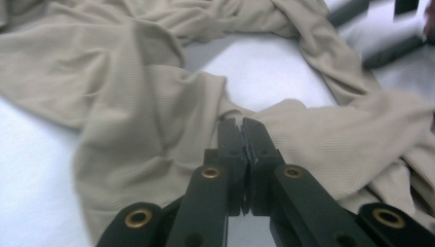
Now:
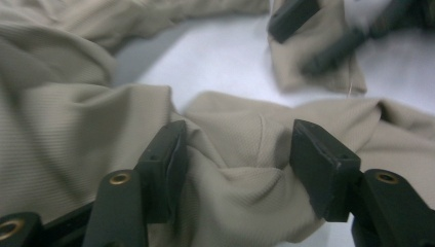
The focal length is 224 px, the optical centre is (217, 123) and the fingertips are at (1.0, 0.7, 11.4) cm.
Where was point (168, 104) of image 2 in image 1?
[222, 91]
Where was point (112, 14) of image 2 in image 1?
[193, 20]
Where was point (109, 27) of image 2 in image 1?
[189, 30]
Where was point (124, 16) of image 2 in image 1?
[199, 23]
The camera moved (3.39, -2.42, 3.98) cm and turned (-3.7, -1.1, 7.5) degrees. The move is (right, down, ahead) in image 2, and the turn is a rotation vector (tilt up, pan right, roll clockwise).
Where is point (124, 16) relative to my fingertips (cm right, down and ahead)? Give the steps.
Match in image 1: (199, 23)
Lens distortion: small
Without the rotation = (199, 23) rotated by (3.7, 1.1, -7.5) degrees = (189, 8)
Disparity in x = 189 - 124 = 65 px
Pixels from centre = 189 - 217 = -28 px
Depth = (focal length * move right - pixels from centre * move ahead) / disparity = (224 * 3.39 - (-28) * 3.98) / 65 = (759.36 - (-111.44)) / 65 = 870.8 / 65 = 13.4 cm
Right of the camera = (x - centre x) * depth / focal length = (124 - 217) * 13.4 / 224 = -5.6 cm
Down from the camera = (y - centre y) * depth / focal length = (16 - 123) * 13.4 / 224 = -6.4 cm
From the fingertips = (right, down, depth) - fingertips = (-5.6, -6.4, 13.4) - (1.0, 0.7, 11.4) = (-6.6, -7.1, 2.0) cm
Between the fingers? no
